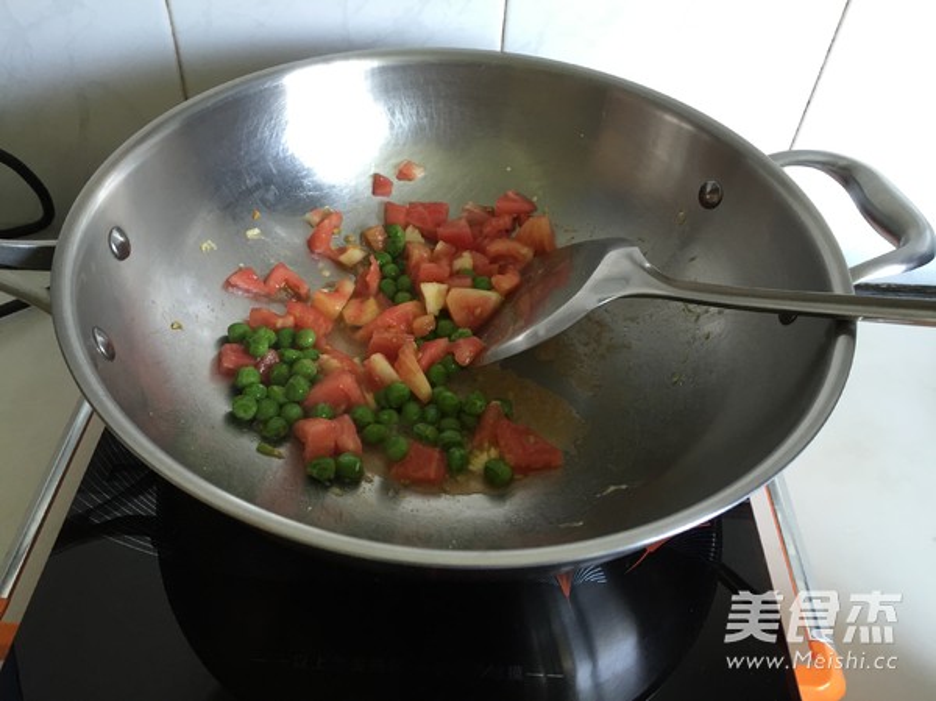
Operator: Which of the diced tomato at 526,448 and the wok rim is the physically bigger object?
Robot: wok rim
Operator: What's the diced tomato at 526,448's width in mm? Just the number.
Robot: 20
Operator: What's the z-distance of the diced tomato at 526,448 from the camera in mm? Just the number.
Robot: 602
